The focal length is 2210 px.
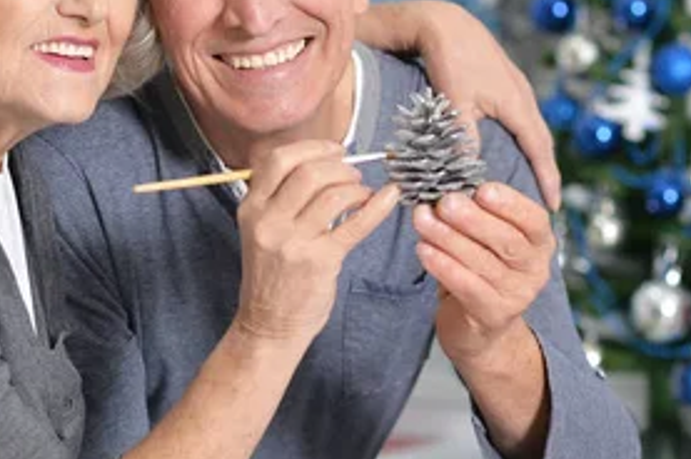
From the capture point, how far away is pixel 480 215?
1.63 m

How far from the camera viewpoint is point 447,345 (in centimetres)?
179

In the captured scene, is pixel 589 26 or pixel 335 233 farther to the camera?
pixel 589 26

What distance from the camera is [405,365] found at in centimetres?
212

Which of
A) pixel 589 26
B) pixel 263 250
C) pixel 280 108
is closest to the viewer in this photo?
pixel 263 250

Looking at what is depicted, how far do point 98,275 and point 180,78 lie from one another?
7.7 inches

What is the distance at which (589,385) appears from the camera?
6.18 ft

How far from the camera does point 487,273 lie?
1.66 meters

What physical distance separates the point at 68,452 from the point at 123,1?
36 cm

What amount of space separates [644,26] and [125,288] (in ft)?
3.81

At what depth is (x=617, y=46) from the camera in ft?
9.87

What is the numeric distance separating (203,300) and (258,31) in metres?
0.27

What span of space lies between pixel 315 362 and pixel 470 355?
0.33 m

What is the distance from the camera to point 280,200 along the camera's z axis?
156 centimetres

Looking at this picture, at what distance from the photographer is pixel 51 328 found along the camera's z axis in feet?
6.00

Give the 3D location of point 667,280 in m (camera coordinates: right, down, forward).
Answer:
(0.43, 0.07, 2.92)

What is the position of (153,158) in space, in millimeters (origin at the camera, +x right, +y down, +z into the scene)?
(-178, -66, 2052)

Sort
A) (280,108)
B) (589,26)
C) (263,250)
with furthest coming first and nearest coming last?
1. (589,26)
2. (280,108)
3. (263,250)

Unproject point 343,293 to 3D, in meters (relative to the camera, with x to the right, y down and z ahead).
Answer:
(0.00, 0.06, 2.05)

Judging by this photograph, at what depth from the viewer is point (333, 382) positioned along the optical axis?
81.9 inches

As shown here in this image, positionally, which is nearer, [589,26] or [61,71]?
[61,71]

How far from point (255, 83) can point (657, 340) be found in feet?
3.70

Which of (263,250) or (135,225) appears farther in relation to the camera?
(135,225)
